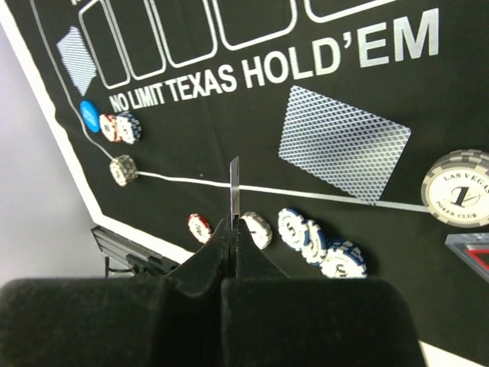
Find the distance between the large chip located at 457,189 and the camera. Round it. The camera sees the large chip located at 457,189 at a depth of 16cm.
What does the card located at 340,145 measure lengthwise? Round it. A ruler laid along the card located at 340,145 would read about 9cm.
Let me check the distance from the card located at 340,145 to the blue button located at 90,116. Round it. distance from the card located at 340,145 to the blue button located at 90,116 is roughly 41cm
